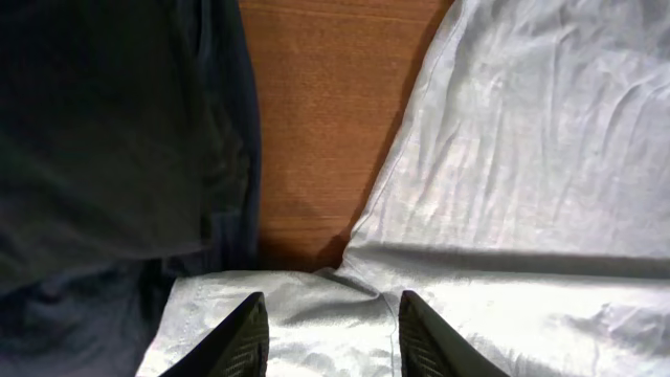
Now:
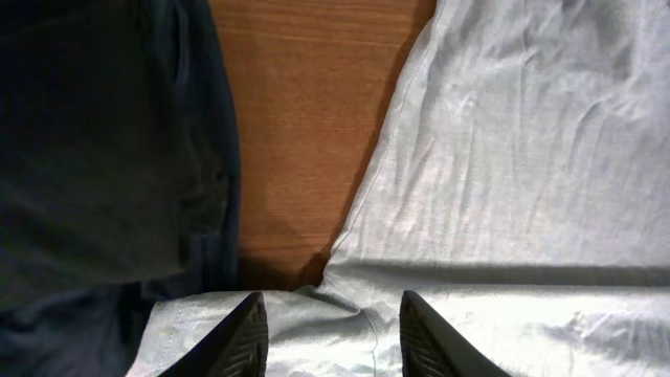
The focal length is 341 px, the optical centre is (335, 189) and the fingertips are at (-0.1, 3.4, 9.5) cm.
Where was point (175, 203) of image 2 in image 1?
[197, 181]
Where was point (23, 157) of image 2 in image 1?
[48, 131]
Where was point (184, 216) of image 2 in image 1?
[206, 194]
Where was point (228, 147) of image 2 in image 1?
[248, 124]
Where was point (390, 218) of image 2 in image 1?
[412, 202]
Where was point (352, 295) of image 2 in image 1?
[371, 279]
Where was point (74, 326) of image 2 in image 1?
[98, 299]
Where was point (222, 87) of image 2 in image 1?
[244, 63]
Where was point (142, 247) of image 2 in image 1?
[164, 225]
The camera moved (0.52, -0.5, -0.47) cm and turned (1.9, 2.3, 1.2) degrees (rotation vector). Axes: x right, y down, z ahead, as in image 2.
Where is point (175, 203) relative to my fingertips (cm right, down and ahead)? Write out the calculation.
Match in image 1: (197, 181)
Lens distortion: small
Without the rotation = (197, 181) rotated by (-1.9, -2.3, -1.2) degrees = (181, 195)
Parallax in y = 195 - 203 = -8 px, too small to triangulate
Depth ≈ 18.0 cm
Right of the camera = (x - centre x) · depth / focal length = (175 - 335) · 18.0 / 341 = -8.4 cm
Down from the camera = (y - centre y) · depth / focal length = (203 - 189) · 18.0 / 341 = 0.7 cm
From the fingertips = (right, down, depth) - fingertips = (-8.4, 0.7, 18.0) - (-0.1, 3.4, 9.5) = (-8.3, -2.7, 8.5) cm
Between the fingers? no
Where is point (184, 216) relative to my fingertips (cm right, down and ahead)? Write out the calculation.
Match in image 1: (206, 194)
Lens distortion: small
Without the rotation = (206, 194) rotated by (-1.9, -2.3, -1.2) degrees = (190, 208)
Parallax in y = 208 - 216 = -8 px, too small to triangulate
Depth ≈ 18.8 cm
Right of the camera = (x - centre x) · depth / focal length = (184 - 335) · 18.8 / 341 = -8.3 cm
Down from the camera = (y - centre y) · depth / focal length = (216 - 189) · 18.8 / 341 = 1.5 cm
From the fingertips = (right, down, depth) - fingertips = (-8.3, 1.5, 18.8) - (-0.1, 3.4, 9.5) = (-8.2, -1.9, 9.3) cm
Between the fingers? no
